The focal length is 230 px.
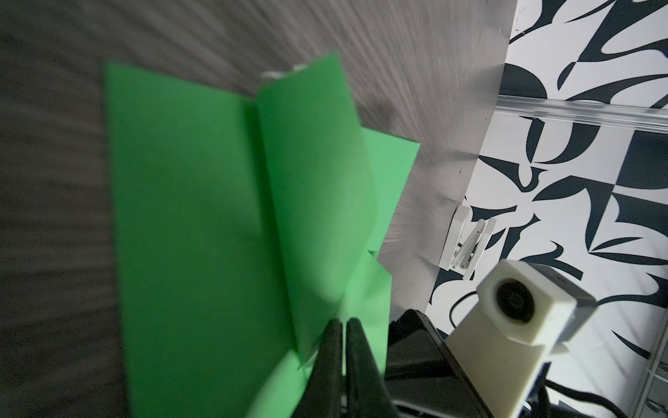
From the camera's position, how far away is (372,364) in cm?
6.9

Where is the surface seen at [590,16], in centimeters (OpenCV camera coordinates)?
(41.8, -28.8, 38.8)

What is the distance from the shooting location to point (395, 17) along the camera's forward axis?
8.2 cm

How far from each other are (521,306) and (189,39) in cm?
17.0

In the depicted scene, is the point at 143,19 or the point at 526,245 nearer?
the point at 143,19

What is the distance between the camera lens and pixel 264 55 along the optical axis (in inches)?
1.81

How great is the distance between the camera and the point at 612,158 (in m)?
0.558

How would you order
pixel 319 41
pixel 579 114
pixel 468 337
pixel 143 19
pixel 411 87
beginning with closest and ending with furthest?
1. pixel 143 19
2. pixel 319 41
3. pixel 411 87
4. pixel 468 337
5. pixel 579 114

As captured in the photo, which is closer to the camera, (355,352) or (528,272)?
(355,352)

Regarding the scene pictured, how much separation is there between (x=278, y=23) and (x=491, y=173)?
2.513 feet

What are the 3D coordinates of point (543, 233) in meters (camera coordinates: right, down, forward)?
(0.519, 0.080, 0.599)

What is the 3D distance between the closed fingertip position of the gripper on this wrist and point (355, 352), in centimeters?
2.2

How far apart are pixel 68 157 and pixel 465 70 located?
238 mm

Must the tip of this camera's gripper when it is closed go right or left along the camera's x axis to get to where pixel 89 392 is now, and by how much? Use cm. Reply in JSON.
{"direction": "left", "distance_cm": 4.1}

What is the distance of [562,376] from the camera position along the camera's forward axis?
548 millimetres

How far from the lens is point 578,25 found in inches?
16.09

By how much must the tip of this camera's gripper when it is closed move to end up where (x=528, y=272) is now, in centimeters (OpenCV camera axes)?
(10.4, -1.4, 3.5)

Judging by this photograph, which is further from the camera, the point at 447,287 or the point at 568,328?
the point at 447,287

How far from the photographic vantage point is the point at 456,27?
0.465 feet

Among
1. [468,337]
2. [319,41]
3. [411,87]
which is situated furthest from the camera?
[468,337]

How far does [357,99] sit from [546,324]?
0.137 meters

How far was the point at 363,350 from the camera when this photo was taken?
7.4 centimetres

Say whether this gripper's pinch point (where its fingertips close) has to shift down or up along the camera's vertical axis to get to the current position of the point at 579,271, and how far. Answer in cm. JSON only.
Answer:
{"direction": "down", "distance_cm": 10.9}

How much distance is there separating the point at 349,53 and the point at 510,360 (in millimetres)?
169

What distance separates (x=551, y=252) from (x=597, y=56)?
1.341 ft

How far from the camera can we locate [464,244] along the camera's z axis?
0.544 meters

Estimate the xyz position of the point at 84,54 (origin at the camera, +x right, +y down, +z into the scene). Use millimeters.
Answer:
(-31, -16, 28)
